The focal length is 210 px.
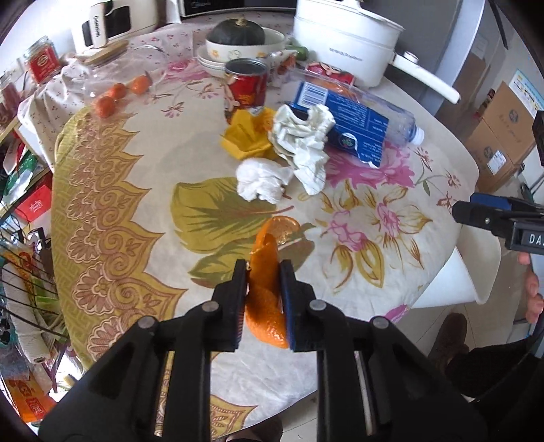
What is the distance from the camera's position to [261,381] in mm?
132

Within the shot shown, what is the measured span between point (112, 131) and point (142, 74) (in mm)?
138

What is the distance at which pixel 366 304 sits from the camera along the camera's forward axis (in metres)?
0.17

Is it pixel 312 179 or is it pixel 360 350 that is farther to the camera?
pixel 312 179

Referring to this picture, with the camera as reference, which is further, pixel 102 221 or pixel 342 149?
pixel 342 149

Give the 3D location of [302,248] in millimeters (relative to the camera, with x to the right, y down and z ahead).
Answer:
(36, 31, 190)

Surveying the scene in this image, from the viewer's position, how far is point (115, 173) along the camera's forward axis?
0.22 m

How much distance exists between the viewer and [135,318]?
0.483 feet

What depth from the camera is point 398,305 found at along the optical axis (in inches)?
6.45

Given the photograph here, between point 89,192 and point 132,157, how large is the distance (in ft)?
0.25

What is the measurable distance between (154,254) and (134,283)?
3.5 cm

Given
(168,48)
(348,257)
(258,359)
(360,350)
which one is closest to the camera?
(360,350)

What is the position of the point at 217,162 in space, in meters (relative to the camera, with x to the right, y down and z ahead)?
(-0.052, -0.060, 0.233)

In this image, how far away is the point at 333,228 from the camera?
0.660 feet

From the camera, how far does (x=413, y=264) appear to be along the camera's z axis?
18.2cm

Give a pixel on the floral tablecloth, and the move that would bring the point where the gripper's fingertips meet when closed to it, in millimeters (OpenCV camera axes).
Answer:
(143, 238), offset (-119, -10, 53)

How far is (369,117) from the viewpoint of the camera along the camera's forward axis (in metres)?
0.21

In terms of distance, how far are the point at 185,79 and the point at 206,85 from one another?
6.4cm
